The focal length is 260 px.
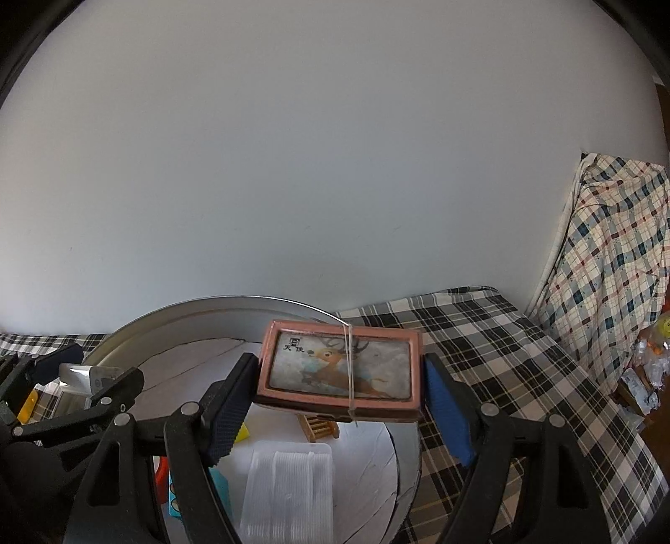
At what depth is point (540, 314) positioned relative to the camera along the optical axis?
412mm

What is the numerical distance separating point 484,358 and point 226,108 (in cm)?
37.0

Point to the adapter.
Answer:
(80,374)

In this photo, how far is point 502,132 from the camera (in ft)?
0.83

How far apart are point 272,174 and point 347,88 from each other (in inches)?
4.73

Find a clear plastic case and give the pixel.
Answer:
(288, 489)

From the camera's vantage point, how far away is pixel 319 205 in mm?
265

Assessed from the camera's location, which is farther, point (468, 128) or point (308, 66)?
point (468, 128)

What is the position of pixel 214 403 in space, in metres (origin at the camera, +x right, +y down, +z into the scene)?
(-0.039, 0.037, 0.069)

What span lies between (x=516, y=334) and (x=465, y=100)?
0.987 feet

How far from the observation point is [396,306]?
33.4cm

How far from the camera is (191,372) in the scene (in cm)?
22.2

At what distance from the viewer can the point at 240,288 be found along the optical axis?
11.44 inches

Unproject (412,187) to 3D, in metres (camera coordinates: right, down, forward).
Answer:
(0.086, -0.113, 0.274)

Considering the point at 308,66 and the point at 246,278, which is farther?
the point at 246,278

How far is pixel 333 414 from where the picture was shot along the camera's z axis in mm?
96

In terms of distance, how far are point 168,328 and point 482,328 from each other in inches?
14.10

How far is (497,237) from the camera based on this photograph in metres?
0.34
